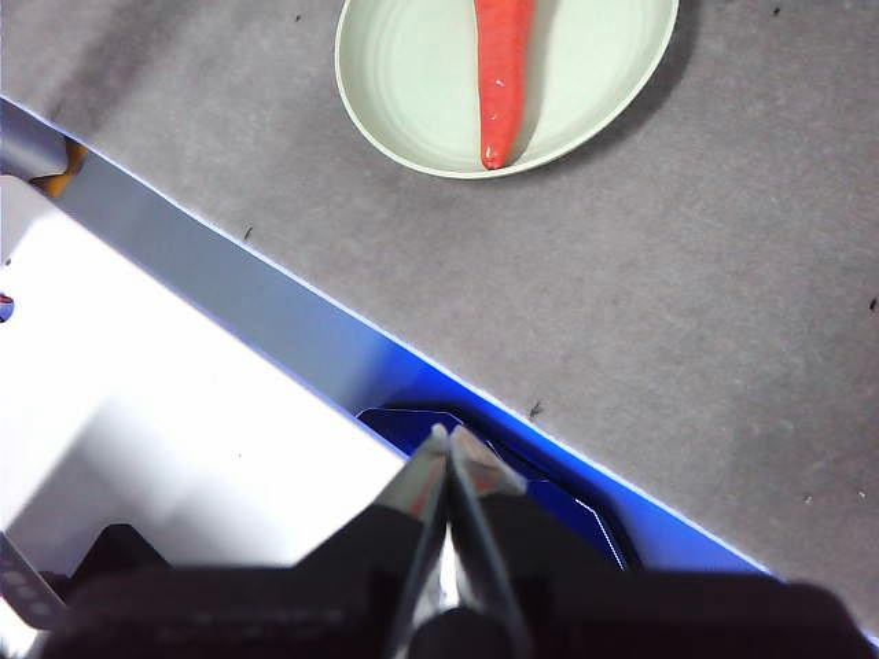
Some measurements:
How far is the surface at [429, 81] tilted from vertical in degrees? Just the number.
89
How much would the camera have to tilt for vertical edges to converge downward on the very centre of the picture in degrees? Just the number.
23
